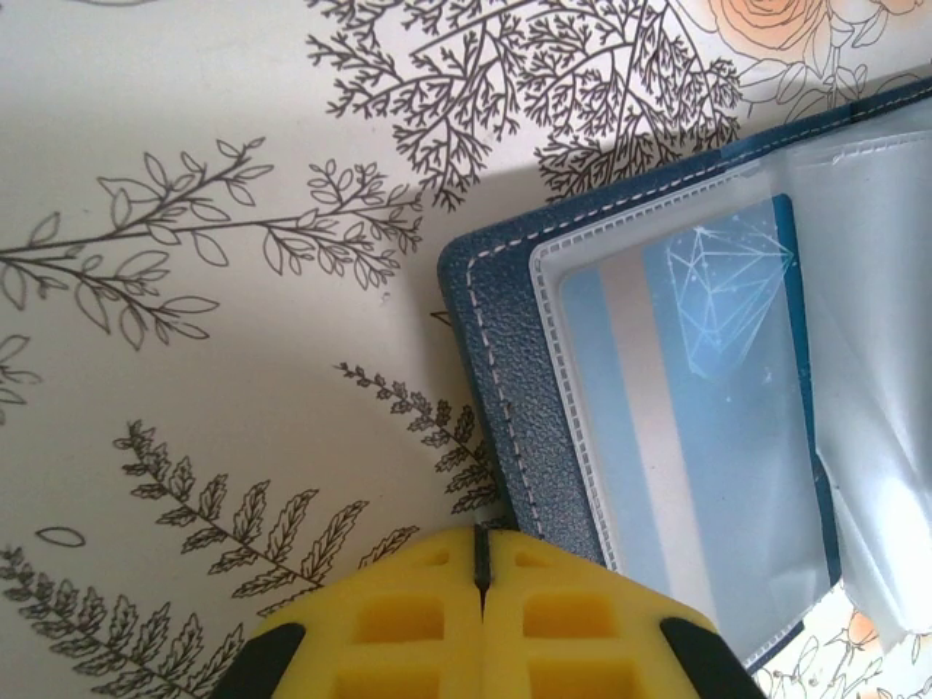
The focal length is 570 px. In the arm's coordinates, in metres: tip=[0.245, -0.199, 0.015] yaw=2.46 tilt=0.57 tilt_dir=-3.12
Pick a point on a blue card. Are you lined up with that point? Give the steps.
Blue card: pixel (699, 437)
Spot straight below the gripper: (475, 552)
Offset right in the image ≈ 0.038 m
Offset up in the image ≈ 0.018 m
Image right, in the arm's axes = (cos(yaw), sin(yaw)) = (cos(2.46), sin(2.46)) = (-0.777, 0.630)
Image up, in the arm's axes = (-sin(yaw), cos(yaw)) = (-0.630, -0.777)
Move = offset right * image right + offset up * image up = 0.038 * (-0.777, 0.630) + 0.018 * (-0.630, -0.777) = (-0.041, 0.010) m
Goal = tip + move = (0.245, -0.199) + (-0.041, 0.010) = (0.204, -0.189) m
Length of the move = sqrt((-0.041)^2 + 0.010^2) = 0.042 m
Lined up (within 0.02 m)? 0.042 >= 0.02, so no
